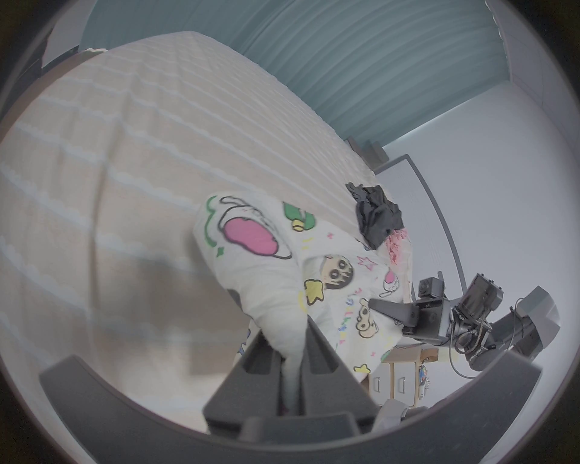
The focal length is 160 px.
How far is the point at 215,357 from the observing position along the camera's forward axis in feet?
0.433

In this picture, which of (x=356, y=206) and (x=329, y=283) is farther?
(x=356, y=206)

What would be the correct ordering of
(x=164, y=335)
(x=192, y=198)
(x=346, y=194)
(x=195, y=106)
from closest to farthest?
(x=164, y=335) < (x=192, y=198) < (x=195, y=106) < (x=346, y=194)

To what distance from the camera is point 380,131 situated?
4.650 ft

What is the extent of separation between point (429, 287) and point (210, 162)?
0.397m

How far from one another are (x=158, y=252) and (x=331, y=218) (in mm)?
407

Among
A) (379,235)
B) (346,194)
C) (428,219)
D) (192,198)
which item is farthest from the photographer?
(428,219)

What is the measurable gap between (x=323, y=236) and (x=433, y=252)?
1403mm

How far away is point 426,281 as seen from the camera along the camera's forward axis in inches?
7.34

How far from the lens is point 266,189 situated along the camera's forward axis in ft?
0.988

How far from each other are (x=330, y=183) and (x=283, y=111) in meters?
0.358

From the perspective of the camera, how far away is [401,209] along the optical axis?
4.157 feet

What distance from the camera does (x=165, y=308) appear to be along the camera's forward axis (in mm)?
123

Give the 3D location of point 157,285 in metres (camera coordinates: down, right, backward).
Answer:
(0.056, -0.137, -0.127)

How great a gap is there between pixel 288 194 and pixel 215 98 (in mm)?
316

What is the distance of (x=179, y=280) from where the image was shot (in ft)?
0.477

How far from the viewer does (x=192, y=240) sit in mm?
172

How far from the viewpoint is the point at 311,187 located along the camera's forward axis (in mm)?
435

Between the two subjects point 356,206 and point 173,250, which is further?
point 356,206

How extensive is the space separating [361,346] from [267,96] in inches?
30.88

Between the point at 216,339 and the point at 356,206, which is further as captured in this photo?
the point at 356,206

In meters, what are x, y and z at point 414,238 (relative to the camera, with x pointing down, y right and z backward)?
(0.056, 1.068, -1.125)

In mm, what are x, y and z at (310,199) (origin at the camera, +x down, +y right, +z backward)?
(-86, 54, -405)
